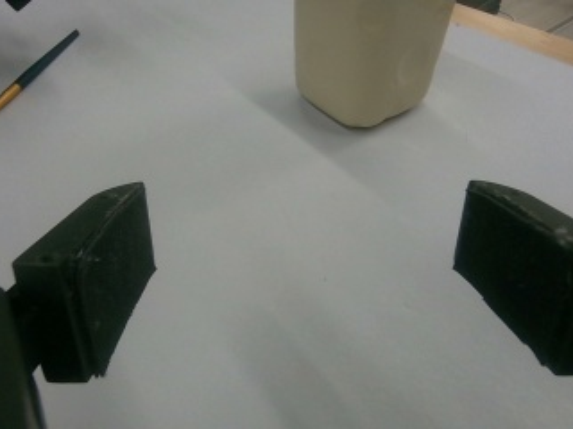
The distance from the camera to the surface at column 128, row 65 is 35 cm.
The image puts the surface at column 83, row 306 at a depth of 7 cm.
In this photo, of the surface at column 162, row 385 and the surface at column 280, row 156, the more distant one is the surface at column 280, row 156.
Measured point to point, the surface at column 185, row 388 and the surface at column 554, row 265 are 14 cm apart.
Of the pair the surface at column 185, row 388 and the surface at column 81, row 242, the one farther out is the surface at column 185, row 388.
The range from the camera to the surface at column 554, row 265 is 7 cm.
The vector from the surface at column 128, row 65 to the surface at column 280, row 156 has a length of 19 cm.
